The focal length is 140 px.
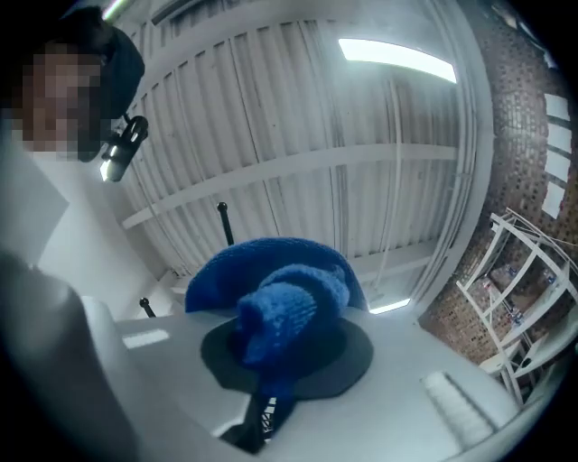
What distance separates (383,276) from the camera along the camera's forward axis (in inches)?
70.39

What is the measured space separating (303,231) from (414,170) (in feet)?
5.568

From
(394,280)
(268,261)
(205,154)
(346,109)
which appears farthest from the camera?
(394,280)

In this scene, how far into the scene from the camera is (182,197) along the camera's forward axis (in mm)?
1297

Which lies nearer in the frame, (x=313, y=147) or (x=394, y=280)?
(x=313, y=147)

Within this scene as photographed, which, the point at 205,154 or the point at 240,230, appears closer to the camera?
the point at 205,154

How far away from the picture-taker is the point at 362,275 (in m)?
1.778

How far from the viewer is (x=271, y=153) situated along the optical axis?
1.353 meters

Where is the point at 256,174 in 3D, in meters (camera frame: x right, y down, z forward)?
(-0.336, -0.505, 1.208)

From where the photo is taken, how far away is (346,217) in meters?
1.716

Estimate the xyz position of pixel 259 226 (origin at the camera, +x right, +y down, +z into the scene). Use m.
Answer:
(-0.437, -0.032, 1.817)

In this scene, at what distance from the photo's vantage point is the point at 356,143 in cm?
125.7

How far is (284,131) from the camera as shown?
123.0 centimetres

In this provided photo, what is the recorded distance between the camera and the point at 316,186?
1.529m

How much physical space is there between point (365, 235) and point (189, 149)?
2.610m

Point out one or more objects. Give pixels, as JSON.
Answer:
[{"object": "cloth", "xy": [280, 302]}]

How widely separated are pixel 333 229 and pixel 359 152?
1.027m

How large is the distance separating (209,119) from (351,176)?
173.1 cm
